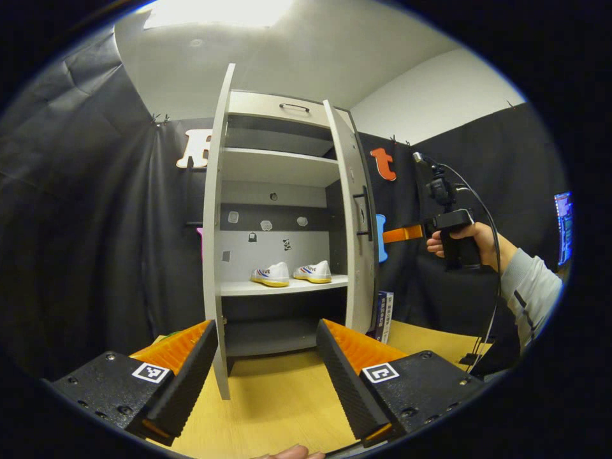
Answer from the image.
- Identify whichever of the spot at pixel (371, 132) and the spot at pixel (188, 153) lies farther from the camera. Format: JSON
- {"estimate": "spot at pixel (371, 132)"}
- How far back from the lens is the spot at pixel (297, 86) in inches? Roughly is fine. Format: JSON
- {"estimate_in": 59}
- Which has the larger distance to the camera, the spot at pixel (269, 364) or the spot at pixel (174, 112)? Format: JSON
- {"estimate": "spot at pixel (174, 112)"}
- Give an estimate of the distance between the spot at pixel (371, 132) and the spot at pixel (297, 86). Report lengths in inches. Roughly is fine. Format: JSON
- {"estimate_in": 34}
- From the camera, how far is the spot at pixel (287, 141) in inches? Roughly is fine. Format: JSON
- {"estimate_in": 30}
- Distance from the spot at pixel (174, 112) to the spot at pixel (287, 141) in inches? Roughly is fine. Format: JSON
- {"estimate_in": 37}
